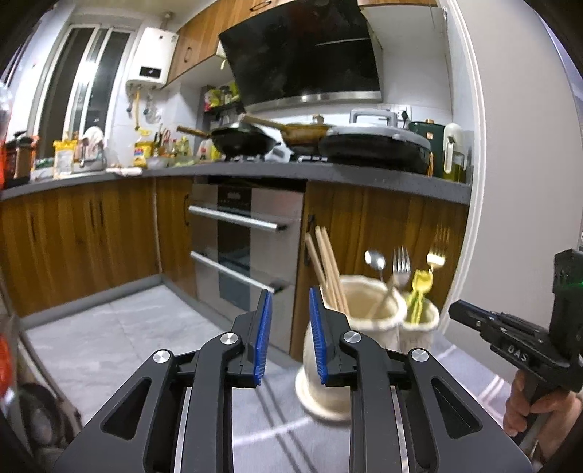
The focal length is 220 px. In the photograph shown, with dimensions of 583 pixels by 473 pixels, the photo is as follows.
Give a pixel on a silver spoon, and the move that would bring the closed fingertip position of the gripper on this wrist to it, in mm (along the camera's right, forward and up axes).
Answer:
[375, 260], offset (106, 138, 9)

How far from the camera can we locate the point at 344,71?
0.85m

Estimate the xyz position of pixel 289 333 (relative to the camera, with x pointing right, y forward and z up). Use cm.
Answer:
(-0.7, 77.7, -34.2)

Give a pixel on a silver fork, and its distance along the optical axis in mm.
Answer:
[401,267], 276 mm

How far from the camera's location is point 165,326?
3.271 ft

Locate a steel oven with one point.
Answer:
(248, 233)

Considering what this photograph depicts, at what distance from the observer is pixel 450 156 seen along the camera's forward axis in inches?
15.53

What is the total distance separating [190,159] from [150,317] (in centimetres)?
111.3

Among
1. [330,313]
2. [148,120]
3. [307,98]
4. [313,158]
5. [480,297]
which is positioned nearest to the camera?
[330,313]

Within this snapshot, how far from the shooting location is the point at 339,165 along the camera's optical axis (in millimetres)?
529

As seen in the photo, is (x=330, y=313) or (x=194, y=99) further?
(x=194, y=99)

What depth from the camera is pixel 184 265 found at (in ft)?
3.69

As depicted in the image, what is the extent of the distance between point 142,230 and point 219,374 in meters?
1.46

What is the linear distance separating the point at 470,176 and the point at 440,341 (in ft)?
1.19

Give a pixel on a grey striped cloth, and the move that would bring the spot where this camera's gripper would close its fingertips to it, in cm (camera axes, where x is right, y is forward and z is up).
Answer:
[255, 411], offset (-4.2, 7.5, -16.7)

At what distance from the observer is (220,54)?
1.00 meters

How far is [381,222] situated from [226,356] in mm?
522

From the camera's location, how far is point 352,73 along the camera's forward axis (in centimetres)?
84.0

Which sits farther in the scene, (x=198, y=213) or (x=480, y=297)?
(x=198, y=213)

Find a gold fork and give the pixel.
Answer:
[437, 255]

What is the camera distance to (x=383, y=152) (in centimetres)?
45.7

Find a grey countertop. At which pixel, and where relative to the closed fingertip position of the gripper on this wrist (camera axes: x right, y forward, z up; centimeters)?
[255,169], offset (-11.4, 55.2, 26.0)

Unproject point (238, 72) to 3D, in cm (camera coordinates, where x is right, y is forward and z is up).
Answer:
(-33.5, 110.8, 106.9)
